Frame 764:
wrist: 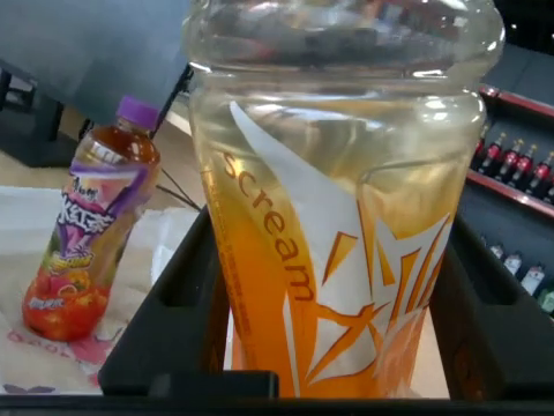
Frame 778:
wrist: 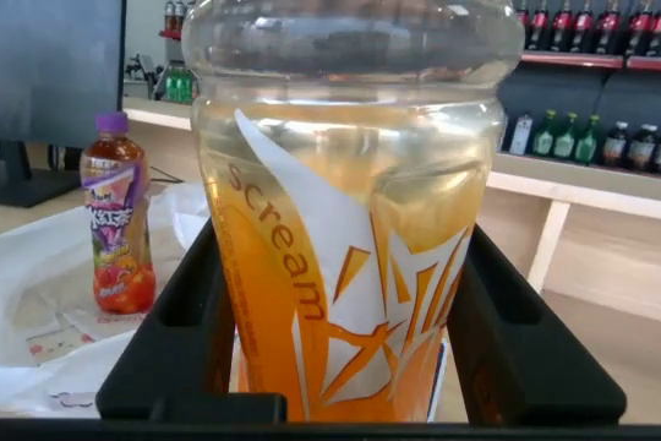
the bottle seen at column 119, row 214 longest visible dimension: 21.6 centimeters.
